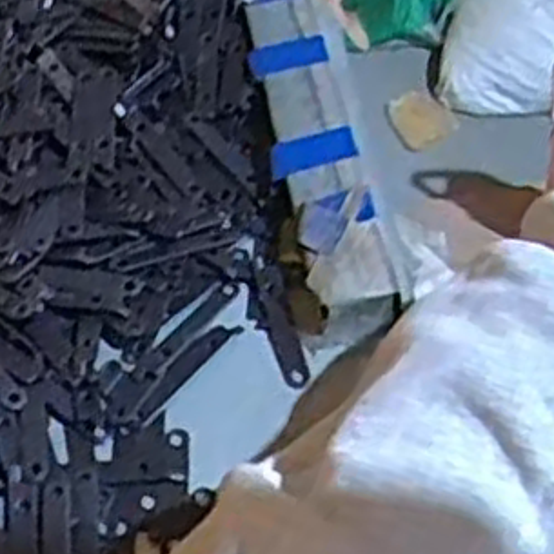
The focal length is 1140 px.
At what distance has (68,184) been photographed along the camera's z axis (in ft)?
1.460

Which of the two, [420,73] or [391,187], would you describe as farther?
[420,73]

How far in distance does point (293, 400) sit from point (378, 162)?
3.961 feet

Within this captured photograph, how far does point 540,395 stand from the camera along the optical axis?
0.985ft

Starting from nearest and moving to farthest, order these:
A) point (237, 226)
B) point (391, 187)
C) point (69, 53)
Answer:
point (237, 226)
point (69, 53)
point (391, 187)

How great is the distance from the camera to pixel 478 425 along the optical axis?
0.301 metres

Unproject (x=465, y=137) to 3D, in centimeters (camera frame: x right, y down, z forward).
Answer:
(27.1, -20.1, 163.0)

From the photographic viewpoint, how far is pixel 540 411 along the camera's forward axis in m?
0.298

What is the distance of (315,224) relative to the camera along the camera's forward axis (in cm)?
41.1

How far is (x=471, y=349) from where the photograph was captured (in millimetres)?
316

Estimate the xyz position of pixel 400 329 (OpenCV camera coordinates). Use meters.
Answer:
(0.038, 0.016, 0.352)

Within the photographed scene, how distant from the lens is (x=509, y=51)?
1612 mm

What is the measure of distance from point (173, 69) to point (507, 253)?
0.613ft

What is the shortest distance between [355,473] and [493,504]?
36mm

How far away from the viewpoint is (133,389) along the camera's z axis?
399mm

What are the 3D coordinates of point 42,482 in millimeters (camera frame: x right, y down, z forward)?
(-76, 66, 372)

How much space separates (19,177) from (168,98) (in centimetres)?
6.9

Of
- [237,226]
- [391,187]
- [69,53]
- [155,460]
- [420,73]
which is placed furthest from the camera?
[420,73]

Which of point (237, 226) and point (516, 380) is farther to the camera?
point (237, 226)

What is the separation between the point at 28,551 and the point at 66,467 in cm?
3.2

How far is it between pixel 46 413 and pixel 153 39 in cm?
17.4

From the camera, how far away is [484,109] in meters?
1.646

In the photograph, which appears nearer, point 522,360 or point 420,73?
point 522,360
